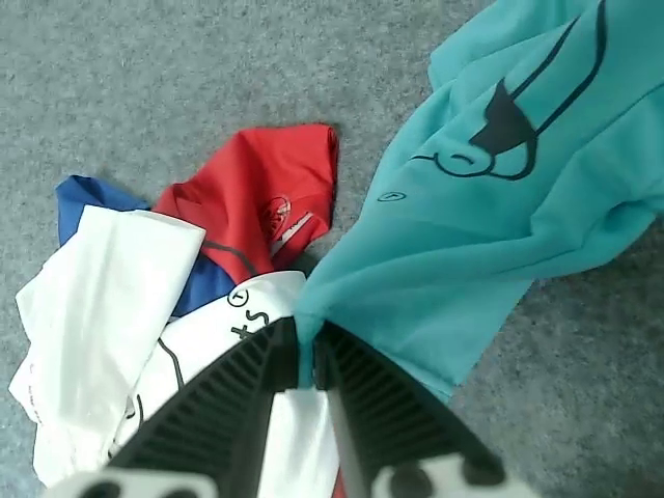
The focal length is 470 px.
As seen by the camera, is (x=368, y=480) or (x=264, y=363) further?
(x=264, y=363)

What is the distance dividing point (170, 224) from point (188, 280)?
3.4 centimetres

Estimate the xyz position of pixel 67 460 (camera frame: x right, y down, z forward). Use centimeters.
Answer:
(-14.0, 11.2, 25.0)

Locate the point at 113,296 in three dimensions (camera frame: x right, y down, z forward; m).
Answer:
(-0.109, 0.023, 0.237)

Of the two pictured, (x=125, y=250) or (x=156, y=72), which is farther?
(x=156, y=72)

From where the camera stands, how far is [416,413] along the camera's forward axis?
0.093 m

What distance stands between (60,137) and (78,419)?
25.1 centimetres

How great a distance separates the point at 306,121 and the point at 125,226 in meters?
0.140

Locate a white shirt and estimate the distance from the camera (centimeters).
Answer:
[103,297], 23.5 centimeters

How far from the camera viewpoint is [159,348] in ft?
0.820

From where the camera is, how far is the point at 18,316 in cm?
36.9

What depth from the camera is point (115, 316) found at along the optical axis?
23.8 centimetres

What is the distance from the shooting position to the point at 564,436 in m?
0.250

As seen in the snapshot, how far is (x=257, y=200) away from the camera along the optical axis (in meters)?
0.291

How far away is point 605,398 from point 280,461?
0.173 metres

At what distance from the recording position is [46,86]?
0.391m

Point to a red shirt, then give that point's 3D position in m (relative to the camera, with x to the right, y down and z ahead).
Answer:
(265, 192), at (-0.041, -0.036, 0.296)

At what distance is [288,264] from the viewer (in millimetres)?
303

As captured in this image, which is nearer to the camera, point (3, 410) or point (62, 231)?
point (62, 231)

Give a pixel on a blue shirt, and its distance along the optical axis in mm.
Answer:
(84, 196), 326 mm
